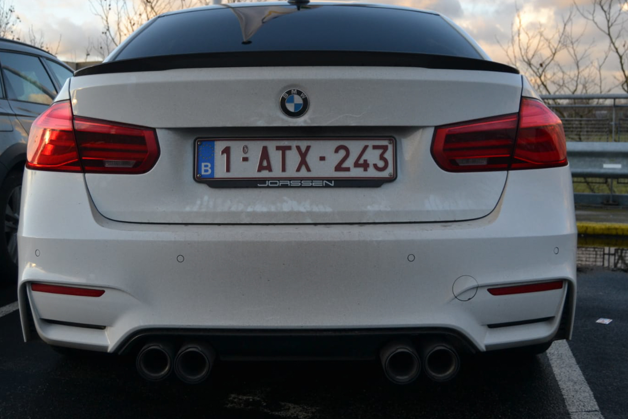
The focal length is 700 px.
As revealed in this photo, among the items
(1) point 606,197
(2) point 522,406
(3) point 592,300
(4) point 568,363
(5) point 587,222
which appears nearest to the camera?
(2) point 522,406

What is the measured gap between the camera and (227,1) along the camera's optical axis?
624 inches

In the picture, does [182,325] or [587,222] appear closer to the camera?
[182,325]

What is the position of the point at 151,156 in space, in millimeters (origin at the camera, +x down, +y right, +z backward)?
(-159, -490, -2095)

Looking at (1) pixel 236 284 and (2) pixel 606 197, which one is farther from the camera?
(2) pixel 606 197

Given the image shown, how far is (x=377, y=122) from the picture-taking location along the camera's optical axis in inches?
81.6

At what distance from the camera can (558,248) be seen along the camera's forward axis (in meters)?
2.17

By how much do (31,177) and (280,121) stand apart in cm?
85

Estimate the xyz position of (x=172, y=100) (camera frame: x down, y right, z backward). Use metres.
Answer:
(-0.33, -0.43, -2.08)

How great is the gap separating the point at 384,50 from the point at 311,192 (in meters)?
0.73

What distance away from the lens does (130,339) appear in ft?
6.89

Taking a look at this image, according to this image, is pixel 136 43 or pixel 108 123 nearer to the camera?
pixel 108 123

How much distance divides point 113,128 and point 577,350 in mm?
2352

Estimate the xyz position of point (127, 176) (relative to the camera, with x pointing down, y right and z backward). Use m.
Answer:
(-0.10, -0.57, -2.11)

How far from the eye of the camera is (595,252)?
5990 millimetres

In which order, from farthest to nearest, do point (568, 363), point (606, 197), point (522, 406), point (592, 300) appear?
point (606, 197)
point (592, 300)
point (568, 363)
point (522, 406)

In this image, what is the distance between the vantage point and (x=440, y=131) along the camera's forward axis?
210cm

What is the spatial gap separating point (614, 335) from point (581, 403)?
3.38 ft

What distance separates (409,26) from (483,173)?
948 millimetres

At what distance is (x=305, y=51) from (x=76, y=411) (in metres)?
1.53

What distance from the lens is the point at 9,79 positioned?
4.89 meters

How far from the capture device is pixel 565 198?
2252 mm

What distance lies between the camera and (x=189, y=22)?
290cm
